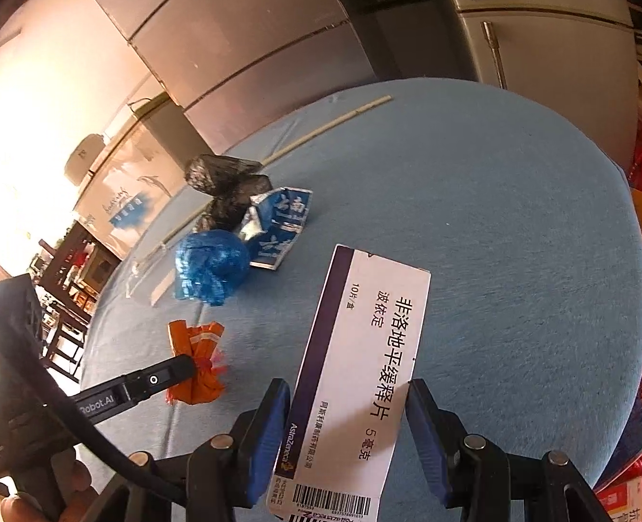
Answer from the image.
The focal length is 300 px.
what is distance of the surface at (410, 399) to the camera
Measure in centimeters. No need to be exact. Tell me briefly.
The surface at (410, 399) sits about 10 cm away.
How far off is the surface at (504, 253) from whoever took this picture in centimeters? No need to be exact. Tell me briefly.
Estimated at 17 cm.
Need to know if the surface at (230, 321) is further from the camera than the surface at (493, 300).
Yes.
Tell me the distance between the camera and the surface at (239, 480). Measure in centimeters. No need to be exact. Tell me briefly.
Depth: 6 cm.
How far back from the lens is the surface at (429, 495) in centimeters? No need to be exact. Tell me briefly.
The depth is 10 cm.
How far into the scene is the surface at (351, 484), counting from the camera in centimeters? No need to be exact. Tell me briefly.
9 cm, roughly.
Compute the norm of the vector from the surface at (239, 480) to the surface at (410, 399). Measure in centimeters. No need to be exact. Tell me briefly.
That's roughly 7 cm.
